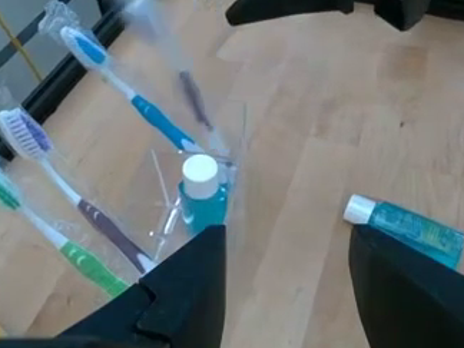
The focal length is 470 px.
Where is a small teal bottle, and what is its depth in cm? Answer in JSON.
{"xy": [205, 192], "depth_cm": 29.7}
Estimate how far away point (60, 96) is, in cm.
47.3
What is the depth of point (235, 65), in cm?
50.2
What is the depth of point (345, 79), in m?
0.48
